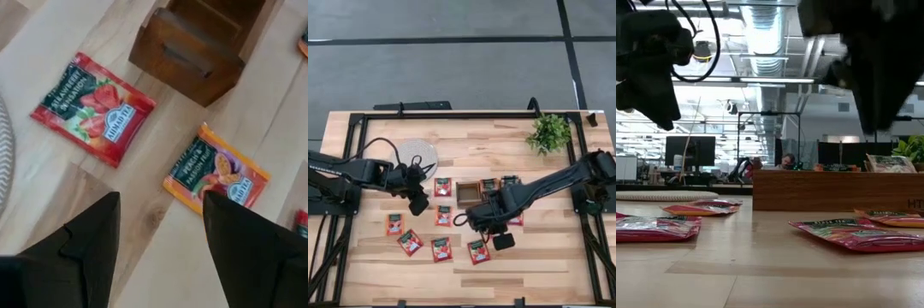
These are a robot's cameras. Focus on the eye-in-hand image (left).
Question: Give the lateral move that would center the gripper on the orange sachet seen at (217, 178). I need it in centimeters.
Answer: 5.4 centimeters right

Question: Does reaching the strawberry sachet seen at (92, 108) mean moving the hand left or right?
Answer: left

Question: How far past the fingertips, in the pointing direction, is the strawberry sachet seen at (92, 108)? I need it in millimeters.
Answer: 117 millimeters

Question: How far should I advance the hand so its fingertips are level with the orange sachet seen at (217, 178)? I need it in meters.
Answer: 0.111 meters

